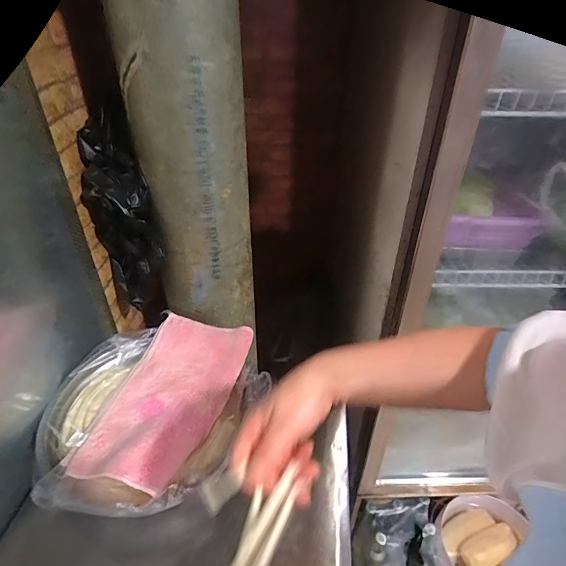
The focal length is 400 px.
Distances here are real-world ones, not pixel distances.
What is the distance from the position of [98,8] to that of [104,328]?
445mm

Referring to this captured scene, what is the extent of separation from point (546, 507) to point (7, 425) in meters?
0.568

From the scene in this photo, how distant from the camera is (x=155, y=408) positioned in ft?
1.663

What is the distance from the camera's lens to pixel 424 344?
364 millimetres

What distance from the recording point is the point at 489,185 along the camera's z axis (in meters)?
0.783

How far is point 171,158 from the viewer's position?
53.9 centimetres

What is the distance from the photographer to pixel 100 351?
59.3cm

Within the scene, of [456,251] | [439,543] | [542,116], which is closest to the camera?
[542,116]

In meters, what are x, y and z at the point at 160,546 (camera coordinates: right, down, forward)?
(-0.137, 0.295, 0.449)

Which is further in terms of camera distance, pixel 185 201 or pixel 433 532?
pixel 433 532

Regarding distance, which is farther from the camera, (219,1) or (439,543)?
(439,543)

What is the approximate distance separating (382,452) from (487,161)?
705 mm

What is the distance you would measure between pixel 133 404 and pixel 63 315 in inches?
6.43

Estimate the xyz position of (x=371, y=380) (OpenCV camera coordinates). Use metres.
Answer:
(0.077, 0.085, 0.349)

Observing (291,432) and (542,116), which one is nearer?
(291,432)

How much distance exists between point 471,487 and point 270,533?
2.644 feet

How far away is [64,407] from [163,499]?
200 millimetres

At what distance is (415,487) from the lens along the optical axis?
0.945m

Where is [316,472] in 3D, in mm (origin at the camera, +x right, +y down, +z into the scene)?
(28, 159, 337)

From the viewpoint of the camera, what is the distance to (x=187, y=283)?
0.665 m

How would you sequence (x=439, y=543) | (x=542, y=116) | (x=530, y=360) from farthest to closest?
(x=439, y=543) > (x=542, y=116) > (x=530, y=360)

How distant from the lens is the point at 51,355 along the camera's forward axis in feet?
1.798

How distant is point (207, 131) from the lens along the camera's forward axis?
1.731ft
